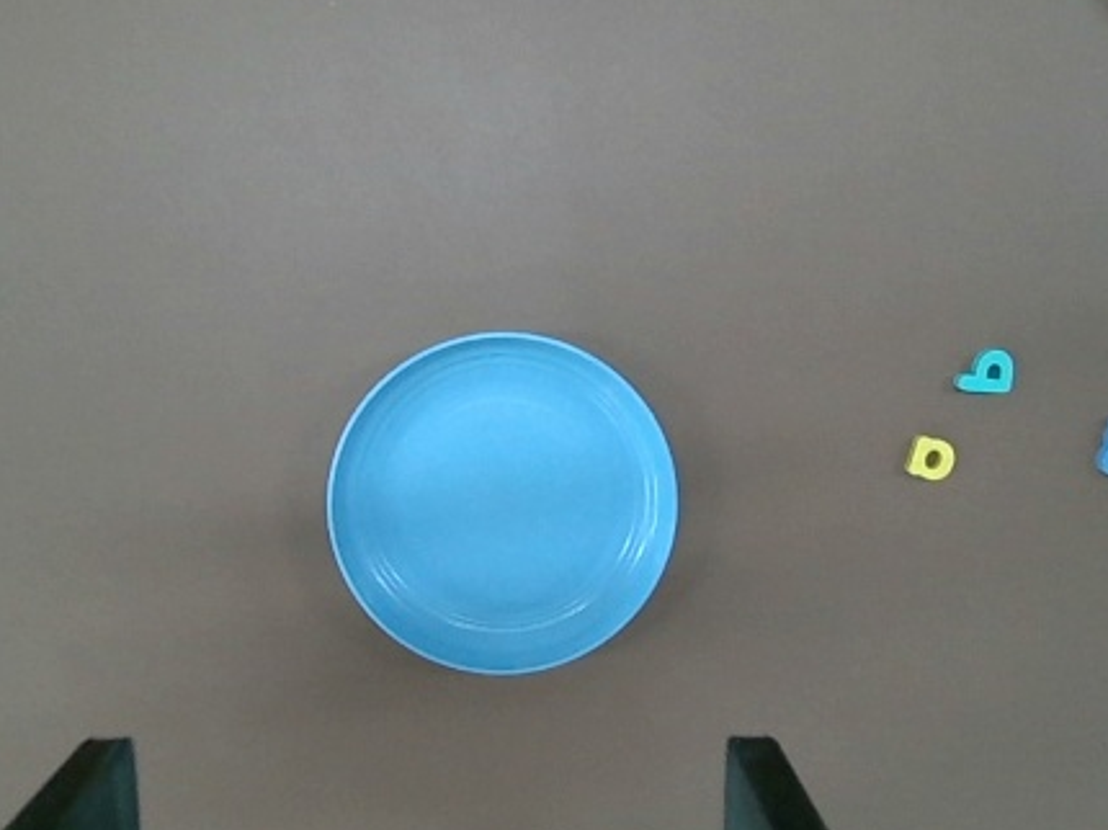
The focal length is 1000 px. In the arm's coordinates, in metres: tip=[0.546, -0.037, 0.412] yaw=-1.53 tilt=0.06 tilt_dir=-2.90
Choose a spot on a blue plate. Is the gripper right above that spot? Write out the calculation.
Blue plate: pixel (503, 488)
Going straight down, the gripper lands at: (471, 389)
Error right in the image: about 0.017 m
Error up in the image: about -0.059 m
Image right, in the arm's axes = (cos(yaw), sin(yaw)) = (cos(-1.53), sin(-1.53)) = (0.041, -0.999)
Image up, in the arm's axes = (-sin(yaw), cos(yaw)) = (0.999, 0.041)
Move = error right * image right + error up * image up = 0.017 * (0.041, -0.999) + (-0.059) * (0.999, 0.041) = (-0.058, -0.019) m
Target = tip + move = (0.546, -0.037) + (-0.058, -0.019) = (0.488, -0.056) m
Distance to move = sqrt((-0.058)^2 + (-0.019)^2) = 0.061 m
Lined up (within 0.02 m)? 0.061 >= 0.02, so no
